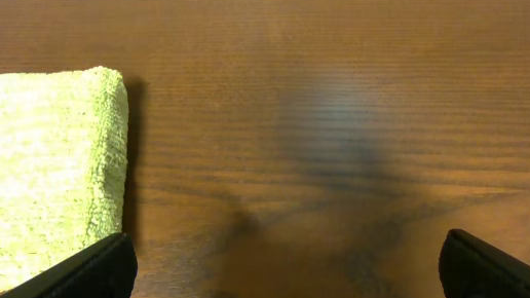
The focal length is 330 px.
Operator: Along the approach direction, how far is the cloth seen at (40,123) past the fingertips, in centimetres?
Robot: Something like 8.3 centimetres.
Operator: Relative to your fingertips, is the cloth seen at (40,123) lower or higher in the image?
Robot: The cloth seen at (40,123) is higher in the image.
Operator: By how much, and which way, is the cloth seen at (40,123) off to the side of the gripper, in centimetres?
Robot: Looks like 12.4 centimetres left.
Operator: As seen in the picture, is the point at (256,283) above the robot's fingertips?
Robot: No.
